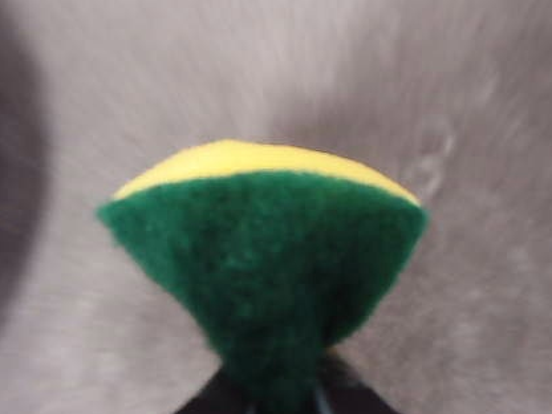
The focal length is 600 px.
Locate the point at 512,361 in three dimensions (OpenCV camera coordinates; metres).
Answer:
(0.068, 0.044, 0.170)

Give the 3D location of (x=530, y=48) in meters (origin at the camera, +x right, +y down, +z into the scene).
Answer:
(0.076, -0.048, 0.182)

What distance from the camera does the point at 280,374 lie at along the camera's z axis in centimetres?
9.9

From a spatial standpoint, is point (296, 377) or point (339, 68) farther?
point (339, 68)

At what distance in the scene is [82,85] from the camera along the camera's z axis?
0.606 ft

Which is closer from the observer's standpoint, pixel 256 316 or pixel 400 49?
pixel 256 316

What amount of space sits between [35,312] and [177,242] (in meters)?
0.09

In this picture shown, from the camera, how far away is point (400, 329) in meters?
0.17

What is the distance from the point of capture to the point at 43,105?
184 millimetres

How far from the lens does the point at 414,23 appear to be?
0.604 ft

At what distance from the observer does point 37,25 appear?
0.19m

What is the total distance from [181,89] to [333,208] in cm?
9.7

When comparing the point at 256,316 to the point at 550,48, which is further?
the point at 550,48

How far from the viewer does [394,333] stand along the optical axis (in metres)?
0.17

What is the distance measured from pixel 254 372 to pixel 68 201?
0.10m

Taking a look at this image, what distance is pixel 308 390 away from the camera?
0.325 ft

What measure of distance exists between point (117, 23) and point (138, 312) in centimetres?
8.9

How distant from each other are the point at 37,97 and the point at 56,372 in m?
0.08

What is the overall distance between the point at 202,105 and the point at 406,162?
6.4 centimetres

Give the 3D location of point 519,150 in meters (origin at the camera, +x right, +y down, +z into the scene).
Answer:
(0.072, -0.017, 0.178)

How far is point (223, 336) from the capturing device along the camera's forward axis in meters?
0.10
